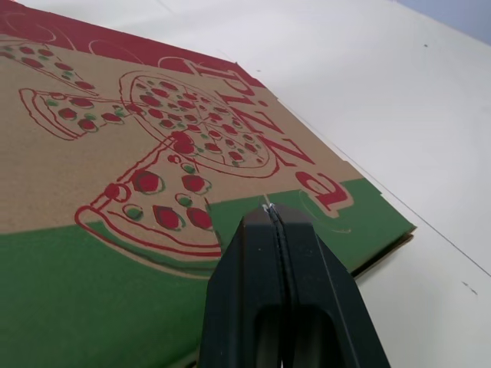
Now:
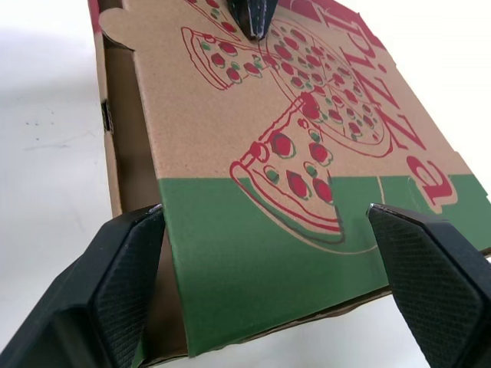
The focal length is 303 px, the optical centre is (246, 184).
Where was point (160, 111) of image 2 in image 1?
out of view
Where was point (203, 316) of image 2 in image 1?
out of view
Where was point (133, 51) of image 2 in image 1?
out of view
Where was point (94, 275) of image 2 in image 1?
on the gripper
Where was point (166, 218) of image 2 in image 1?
out of view
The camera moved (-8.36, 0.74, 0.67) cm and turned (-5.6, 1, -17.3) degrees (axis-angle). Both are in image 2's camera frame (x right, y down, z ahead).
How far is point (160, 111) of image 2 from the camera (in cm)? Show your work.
Same point in image 1: out of view, so can't triangulate
Estimated depth ≈ 9.8 cm
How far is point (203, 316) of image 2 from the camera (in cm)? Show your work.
Same point in image 1: out of view, so can't triangulate
Estimated depth ≈ 7.5 cm
